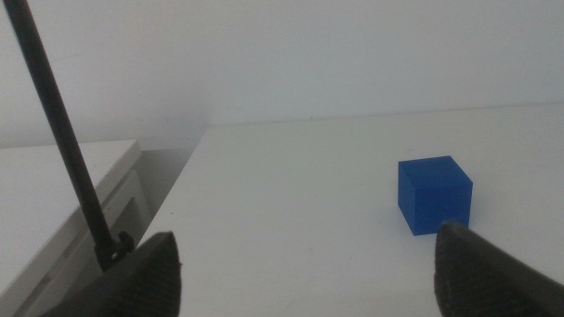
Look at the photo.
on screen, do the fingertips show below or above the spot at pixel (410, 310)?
Above

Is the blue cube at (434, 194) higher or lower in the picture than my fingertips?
Higher

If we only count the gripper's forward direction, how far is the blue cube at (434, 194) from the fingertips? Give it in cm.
22.5 cm

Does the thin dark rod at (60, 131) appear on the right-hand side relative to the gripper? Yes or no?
No

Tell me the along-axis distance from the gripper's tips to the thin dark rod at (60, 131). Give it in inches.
12.1 in

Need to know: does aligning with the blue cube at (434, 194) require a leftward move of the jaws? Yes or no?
No

